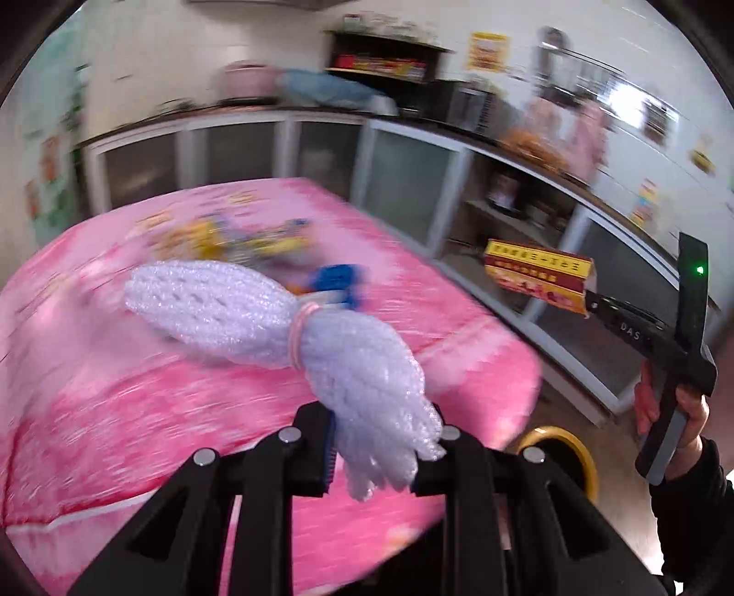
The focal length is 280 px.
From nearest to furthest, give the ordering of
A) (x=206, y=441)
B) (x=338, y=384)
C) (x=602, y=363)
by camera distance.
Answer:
(x=338, y=384)
(x=206, y=441)
(x=602, y=363)

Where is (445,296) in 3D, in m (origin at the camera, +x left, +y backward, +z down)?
(-0.111, -0.386, -0.022)

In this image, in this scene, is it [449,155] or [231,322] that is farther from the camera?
[449,155]

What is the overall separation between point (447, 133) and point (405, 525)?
1262mm

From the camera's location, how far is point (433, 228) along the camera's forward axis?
122.9 centimetres

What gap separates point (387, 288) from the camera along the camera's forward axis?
37.2cm

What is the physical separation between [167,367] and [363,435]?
223 mm

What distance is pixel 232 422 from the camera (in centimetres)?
18.9

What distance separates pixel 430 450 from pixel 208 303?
0.309 ft

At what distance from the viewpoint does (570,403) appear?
0.939 metres

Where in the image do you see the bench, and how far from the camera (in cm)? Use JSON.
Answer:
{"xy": [137, 412], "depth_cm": 16.9}

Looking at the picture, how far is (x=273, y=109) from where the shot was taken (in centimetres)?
95.0

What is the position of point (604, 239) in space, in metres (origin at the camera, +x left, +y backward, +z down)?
(-0.806, -0.677, -0.247)

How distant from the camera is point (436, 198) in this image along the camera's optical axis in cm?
115.8

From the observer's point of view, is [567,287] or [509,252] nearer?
[567,287]

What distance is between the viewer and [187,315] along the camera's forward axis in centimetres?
9.5

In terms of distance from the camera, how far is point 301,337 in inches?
4.00

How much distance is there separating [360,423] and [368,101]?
1.591m
